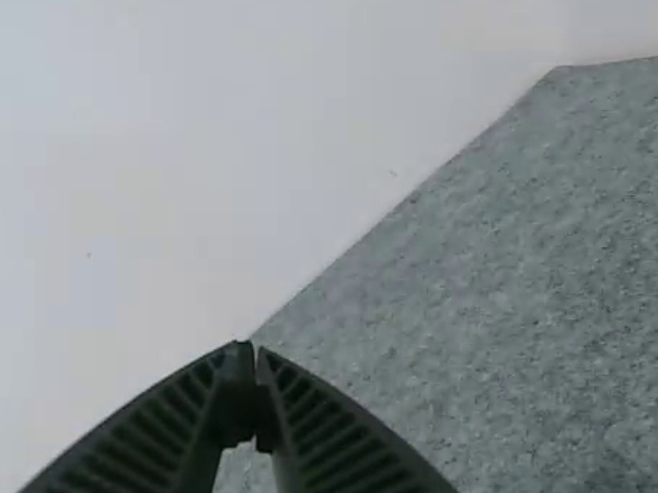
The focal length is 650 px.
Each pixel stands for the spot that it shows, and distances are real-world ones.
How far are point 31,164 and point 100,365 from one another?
5.77 inches

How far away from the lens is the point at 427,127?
0.51 meters

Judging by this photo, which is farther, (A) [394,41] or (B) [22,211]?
(A) [394,41]

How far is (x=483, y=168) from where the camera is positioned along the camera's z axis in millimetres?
457

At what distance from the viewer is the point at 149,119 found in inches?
16.59

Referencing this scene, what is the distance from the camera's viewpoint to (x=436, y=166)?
50.9cm

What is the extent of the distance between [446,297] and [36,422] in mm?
292

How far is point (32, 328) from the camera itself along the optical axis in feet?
1.39

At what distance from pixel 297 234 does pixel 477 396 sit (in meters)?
0.22

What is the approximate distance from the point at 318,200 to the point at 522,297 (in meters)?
0.19

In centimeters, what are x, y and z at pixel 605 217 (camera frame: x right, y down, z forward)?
(14.2, -1.5, 34.5)

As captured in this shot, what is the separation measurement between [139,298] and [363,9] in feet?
0.85

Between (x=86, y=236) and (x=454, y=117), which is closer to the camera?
(x=86, y=236)

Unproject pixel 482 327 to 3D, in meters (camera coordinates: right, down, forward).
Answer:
(0.076, 0.040, 0.330)

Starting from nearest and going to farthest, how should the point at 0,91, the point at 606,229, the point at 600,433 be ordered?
the point at 600,433 < the point at 606,229 < the point at 0,91

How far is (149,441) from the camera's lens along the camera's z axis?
0.10 meters

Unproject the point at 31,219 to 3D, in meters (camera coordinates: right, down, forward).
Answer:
(-0.190, -0.017, 0.406)

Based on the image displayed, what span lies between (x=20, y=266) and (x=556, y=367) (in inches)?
12.68

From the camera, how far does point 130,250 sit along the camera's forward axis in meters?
0.44

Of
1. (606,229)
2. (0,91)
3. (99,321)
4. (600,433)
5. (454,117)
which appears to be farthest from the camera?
(454,117)

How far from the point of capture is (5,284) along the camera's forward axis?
0.41m

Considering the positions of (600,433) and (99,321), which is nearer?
(600,433)

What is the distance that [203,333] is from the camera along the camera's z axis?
0.47 metres
